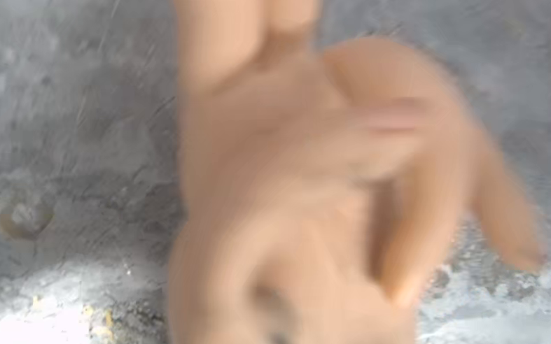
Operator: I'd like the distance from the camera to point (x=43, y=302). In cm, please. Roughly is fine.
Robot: approximately 12 centimeters
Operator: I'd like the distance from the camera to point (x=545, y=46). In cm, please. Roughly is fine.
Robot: approximately 25 centimeters
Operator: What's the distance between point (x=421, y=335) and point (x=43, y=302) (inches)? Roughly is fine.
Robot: approximately 7 inches
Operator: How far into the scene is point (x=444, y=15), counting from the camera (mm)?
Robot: approximately 209 millimeters
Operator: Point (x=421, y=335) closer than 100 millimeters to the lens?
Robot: no
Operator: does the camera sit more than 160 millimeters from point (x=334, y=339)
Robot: no
